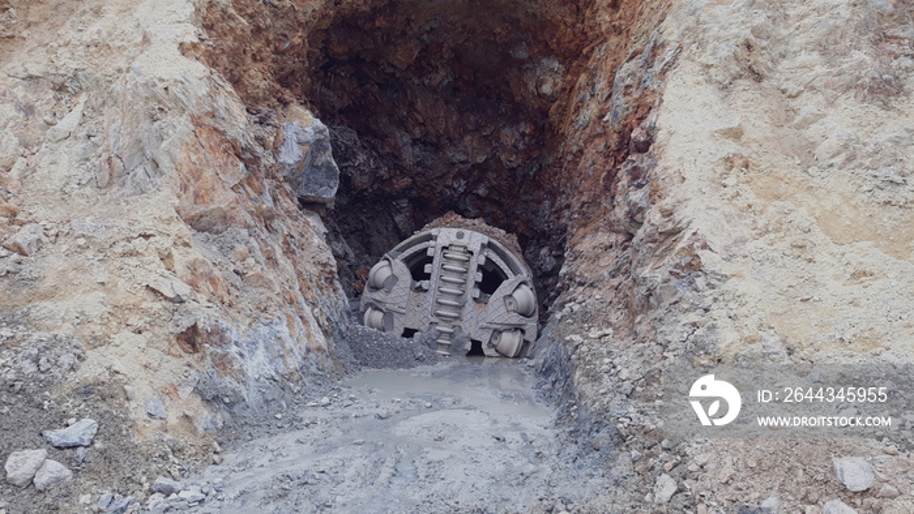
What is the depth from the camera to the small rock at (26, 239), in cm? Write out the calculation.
Opposite edges: (10, 251), (41, 226)
True span across the view ≈ 32.8 cm
Span in pixels = sqrt((41 - 10)^2 + (251 - 226)^2) = 40 px
Focal length ≈ 630 px
Distance from the camera = focal length * true span / span in pixels = 630 * 32.8 / 40 = 516.6 cm
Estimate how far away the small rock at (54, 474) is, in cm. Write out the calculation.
Opposite edges: (34, 486), (71, 470)
True span across the view ≈ 23.4 cm
Span in pixels = sqrt((71 - 34)^2 + (486 - 470)^2) = 40 px
Distance from the camera = focal length * true span / span in pixels = 630 * 23.4 / 40 = 368.6 cm
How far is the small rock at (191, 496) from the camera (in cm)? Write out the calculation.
Opposite edges: (178, 497), (205, 494)
True span across the view ≈ 16.7 cm
Span in pixels = sqrt((205 - 178)^2 + (497 - 494)^2) = 27 px
Distance from the camera = focal length * true span / span in pixels = 630 * 16.7 / 27 = 389.7 cm
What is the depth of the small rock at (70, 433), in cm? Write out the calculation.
Opposite edges: (45, 441), (98, 424)
True span across the view ≈ 34.6 cm
Span in pixels = sqrt((98 - 45)^2 + (441 - 424)^2) = 56 px
Distance from the camera = focal length * true span / span in pixels = 630 * 34.6 / 56 = 389.2 cm
